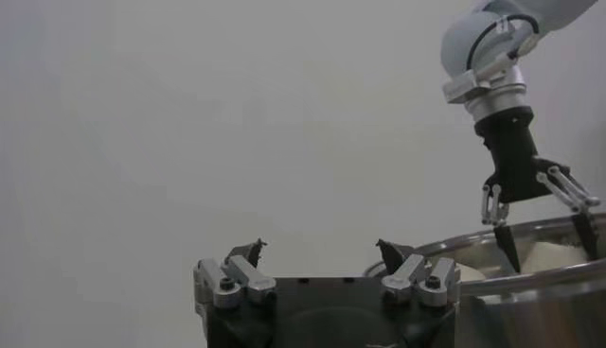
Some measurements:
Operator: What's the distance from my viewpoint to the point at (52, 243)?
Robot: 61.4 centimetres
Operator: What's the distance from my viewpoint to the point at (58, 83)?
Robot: 65.1 centimetres
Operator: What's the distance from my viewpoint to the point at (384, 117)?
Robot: 73.8 centimetres
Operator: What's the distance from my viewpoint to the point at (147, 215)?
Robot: 64.5 centimetres
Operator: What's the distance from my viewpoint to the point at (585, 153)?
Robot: 79.9 centimetres
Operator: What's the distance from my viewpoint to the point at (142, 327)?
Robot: 61.7 centimetres
